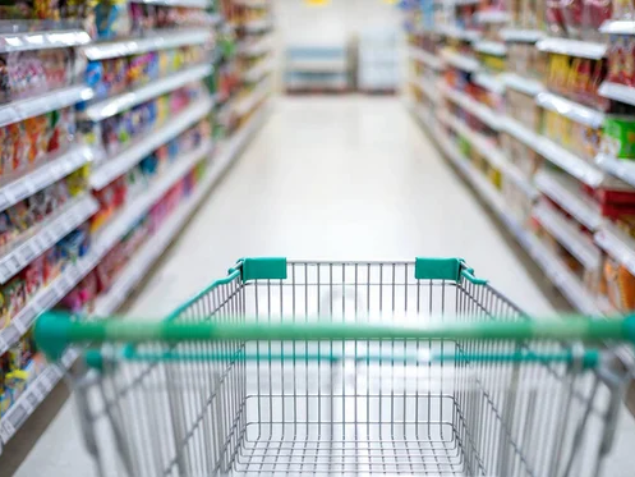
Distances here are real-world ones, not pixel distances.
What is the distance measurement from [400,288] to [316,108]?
34.2 ft

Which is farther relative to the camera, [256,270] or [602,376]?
[256,270]

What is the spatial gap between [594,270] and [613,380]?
98.4 inches

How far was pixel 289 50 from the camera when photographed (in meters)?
16.0

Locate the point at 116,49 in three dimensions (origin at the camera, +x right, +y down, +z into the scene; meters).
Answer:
(-1.09, -1.03, 4.12)

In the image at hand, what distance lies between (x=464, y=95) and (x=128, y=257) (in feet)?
15.6

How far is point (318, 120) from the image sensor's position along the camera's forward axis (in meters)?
12.5

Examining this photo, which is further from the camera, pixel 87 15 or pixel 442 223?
pixel 442 223

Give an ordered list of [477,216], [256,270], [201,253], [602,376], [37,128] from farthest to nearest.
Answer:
1. [477,216]
2. [201,253]
3. [37,128]
4. [256,270]
5. [602,376]

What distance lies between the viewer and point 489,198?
6109mm

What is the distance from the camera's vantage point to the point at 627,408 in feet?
10.3

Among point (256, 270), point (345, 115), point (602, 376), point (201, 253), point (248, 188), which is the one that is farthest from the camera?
point (345, 115)

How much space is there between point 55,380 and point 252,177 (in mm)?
5263

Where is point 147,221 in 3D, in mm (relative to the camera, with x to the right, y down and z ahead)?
(-1141, -112, 5079)

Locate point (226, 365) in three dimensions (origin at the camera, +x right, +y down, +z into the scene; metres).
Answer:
(-0.25, 0.35, 2.06)

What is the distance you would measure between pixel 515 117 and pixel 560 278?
1.77 m

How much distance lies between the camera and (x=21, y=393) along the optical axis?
285 cm

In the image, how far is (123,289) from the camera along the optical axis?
160 inches

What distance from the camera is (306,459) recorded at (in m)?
2.11

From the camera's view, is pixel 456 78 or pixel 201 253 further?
pixel 456 78

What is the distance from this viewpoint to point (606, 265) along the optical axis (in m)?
3.59

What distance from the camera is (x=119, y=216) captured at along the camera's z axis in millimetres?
4305

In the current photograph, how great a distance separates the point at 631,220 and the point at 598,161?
0.32 meters
